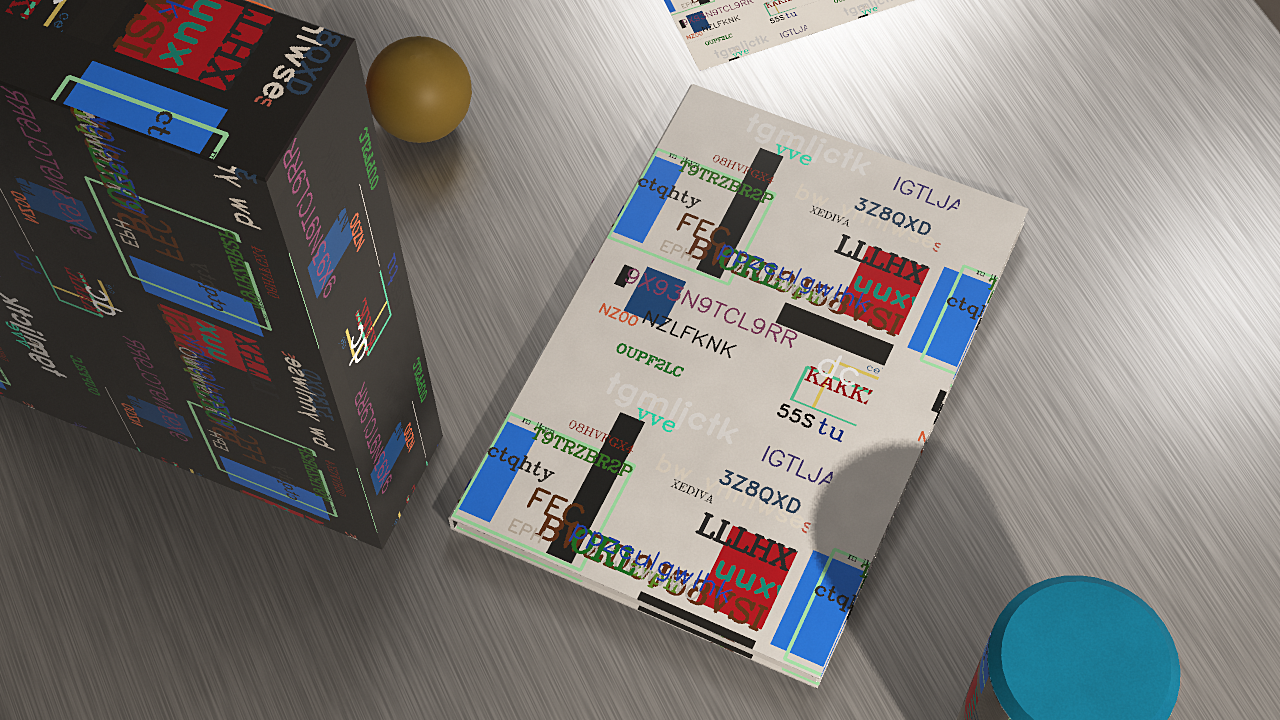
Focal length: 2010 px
(1) I need the actual distance from the book @ [744, 382] to pixel [237, 308], not the on-screen one.
Solution: About 257 millimeters
(2) Judging from the image, how far is the ball @ [418, 89] from pixel [12, 503]?
Solution: About 253 millimeters
(3) Find the distance between the book @ [744, 382] and the camera.
Solution: About 866 millimeters
(4) If I'm looking through this camera, how far away is the ball @ [418, 89]?
Solution: About 903 millimeters
(5) What's the as-the-crow-flies distance from pixel [790, 114] to pixel [82, 575]?
Solution: About 383 millimeters
(6) Which of these is closer to the viewer: pixel [237, 308] or pixel [82, 575]?
Solution: Pixel [237, 308]
